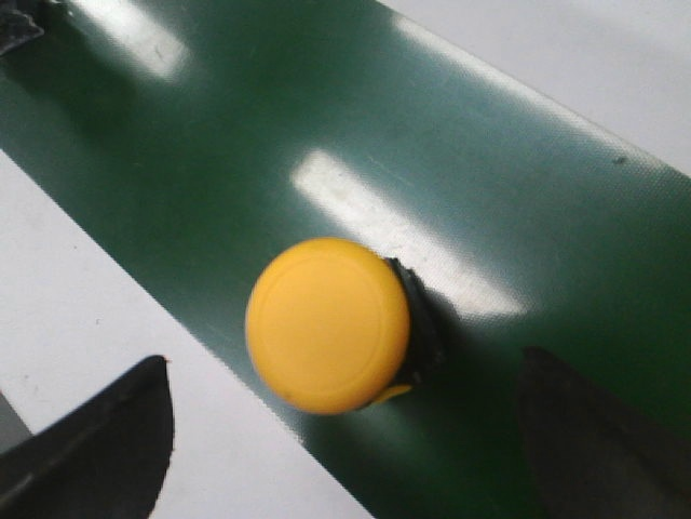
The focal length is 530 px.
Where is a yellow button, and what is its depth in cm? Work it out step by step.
Location: (327, 319)
Edges: (328, 238), (328, 413)
Apparent span = 413 − 238 = 175 px
Physical span ≈ 3.9 cm
Depth = focal length × physical span ÷ apparent span = 530 × 3.9 ÷ 175 = 11.8 cm
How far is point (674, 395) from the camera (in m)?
0.158
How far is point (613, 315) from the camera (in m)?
0.166
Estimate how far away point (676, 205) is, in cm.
16.5
